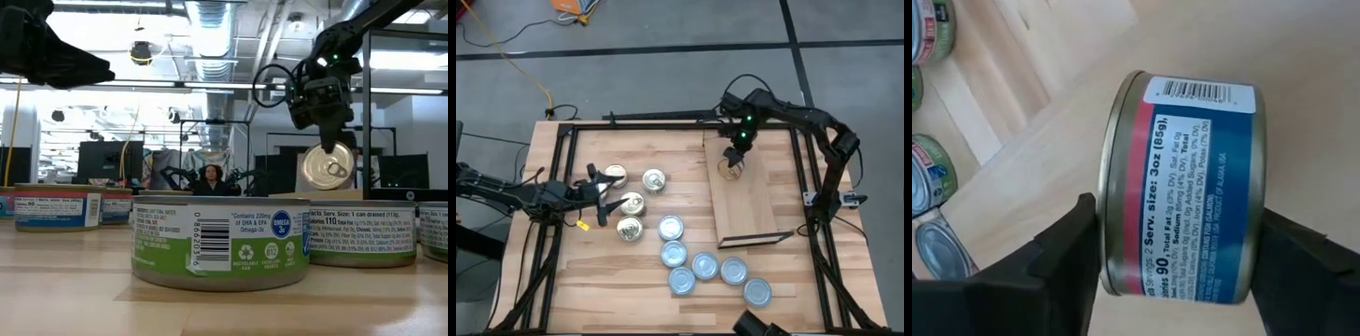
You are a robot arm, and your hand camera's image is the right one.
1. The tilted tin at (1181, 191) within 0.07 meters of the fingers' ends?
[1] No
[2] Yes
2
